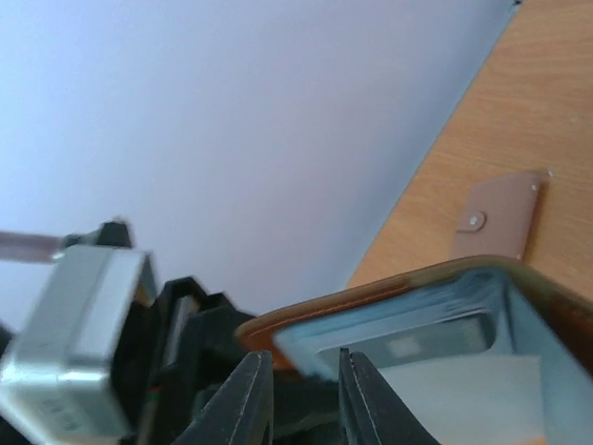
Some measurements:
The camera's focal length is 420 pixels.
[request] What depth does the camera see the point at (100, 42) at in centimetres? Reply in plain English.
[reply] About 49.0 cm.
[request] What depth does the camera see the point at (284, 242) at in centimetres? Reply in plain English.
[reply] About 63.7 cm.
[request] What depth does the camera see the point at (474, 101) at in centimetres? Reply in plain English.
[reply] About 55.2 cm.
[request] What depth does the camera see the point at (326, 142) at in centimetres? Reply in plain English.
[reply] About 61.1 cm.
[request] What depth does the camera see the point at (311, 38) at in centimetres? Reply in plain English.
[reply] About 56.3 cm.
